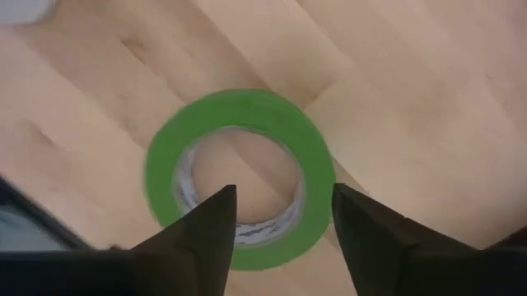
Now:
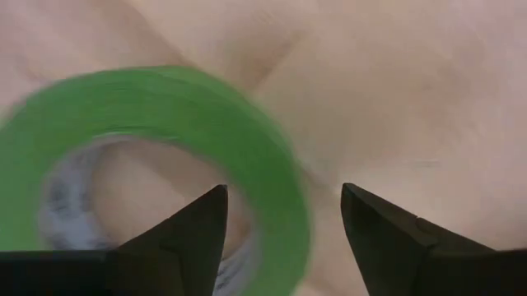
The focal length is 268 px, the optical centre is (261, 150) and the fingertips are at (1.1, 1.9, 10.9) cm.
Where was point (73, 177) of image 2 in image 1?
[191, 152]
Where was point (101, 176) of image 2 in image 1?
[203, 153]
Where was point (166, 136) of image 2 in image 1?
[261, 129]
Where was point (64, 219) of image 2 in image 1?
[183, 179]
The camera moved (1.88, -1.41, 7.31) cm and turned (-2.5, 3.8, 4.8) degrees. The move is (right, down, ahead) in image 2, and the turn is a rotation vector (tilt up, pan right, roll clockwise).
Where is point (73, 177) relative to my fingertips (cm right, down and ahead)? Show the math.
Match in image 1: (191, 152)
Lens distortion: small
Without the rotation = (191, 152) rotated by (2.5, -3.8, -4.8) degrees = (172, 147)
Parallax in x = 172 - 73 = 99 px
Pixels from centre = 172 - 261 = -89 px
Depth = (focal length * move right - pixels from centre * move ahead) / parallax = (268 * 1.88 - (-89) * 7.31) / 99 = (503.84 - (-650.59)) / 99 = 1154.43 / 99 = 11.7 cm
Right of the camera = (x - centre x) * depth / focal length = (73 - 261) * 11.7 / 268 = -8.2 cm
Down from the camera = (y - centre y) * depth / focal length = (177 - 150) * 11.7 / 268 = 1.2 cm
From the fingertips = (right, down, depth) - fingertips = (-8.2, 1.2, 11.7) - (1.1, 1.9, 10.9) = (-9.3, -0.7, 0.8) cm
Between the fingers? no
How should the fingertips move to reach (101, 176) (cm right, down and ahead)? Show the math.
Match in image 1: (203, 153)
Lens distortion: small
Without the rotation = (203, 153) rotated by (2.5, -3.8, -4.8) degrees = (184, 147)
Parallax in x = 184 - 101 = 83 px
Pixels from centre = 184 - 261 = -77 px
Depth = (focal length * move right - pixels from centre * move ahead) / parallax = (268 * 1.88 - (-77) * 7.31) / 83 = (503.84 - (-562.87)) / 83 = 1066.71 / 83 = 12.9 cm
Right of the camera = (x - centre x) * depth / focal length = (101 - 261) * 12.9 / 268 = -7.7 cm
Down from the camera = (y - centre y) * depth / focal length = (176 - 150) * 12.9 / 268 = 1.3 cm
From the fingertips = (right, down, depth) - fingertips = (-7.7, 1.3, 12.9) - (1.1, 1.9, 10.9) = (-8.8, -0.6, 2.0) cm
Between the fingers? no
